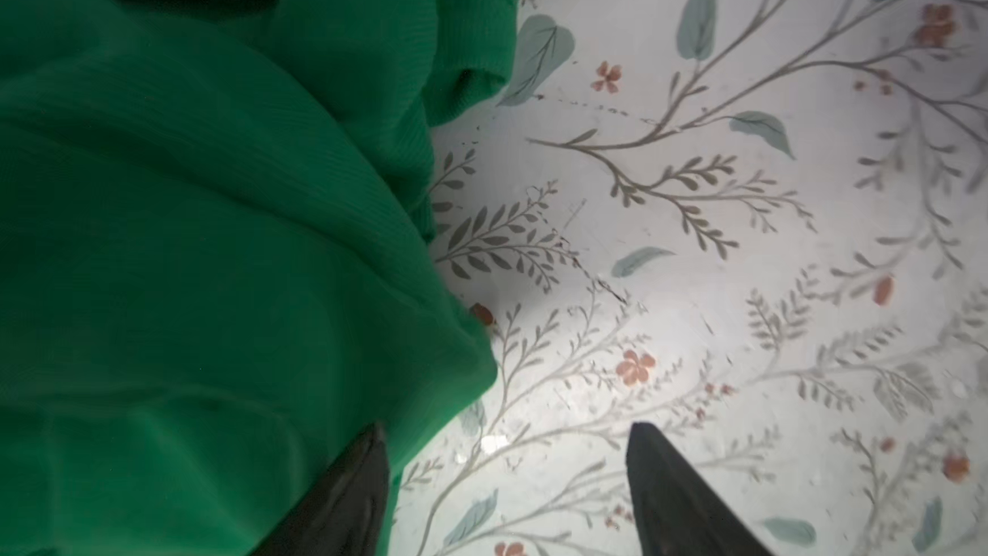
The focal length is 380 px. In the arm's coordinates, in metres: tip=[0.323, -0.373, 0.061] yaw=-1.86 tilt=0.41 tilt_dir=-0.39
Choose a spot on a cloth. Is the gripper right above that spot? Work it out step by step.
Cloth: pixel (330, 58)
Where the gripper would land: (505, 367)
Gap right in the image ≈ -0.043 m
Gap up in the image ≈ 0.089 m
Image right, in the arm's axes = (cos(yaw), sin(yaw)) = (cos(-1.86), sin(-1.86)) = (-0.285, -0.958)
Image up, in the arm's axes = (-sin(yaw), cos(yaw)) = (0.958, -0.285)
Move = gap right × image right + gap up × image up = -0.043 × (-0.285, -0.958) + 0.089 × (0.958, -0.285) = (0.098, 0.016) m
Goal = tip + move = (0.323, -0.373) + (0.098, 0.016) = (0.421, -0.357) m
Length of the move = √(0.098² + 0.016²) = 0.099 m
Lined up (within 0.02 m)? 0.099 ≥ 0.02, so no
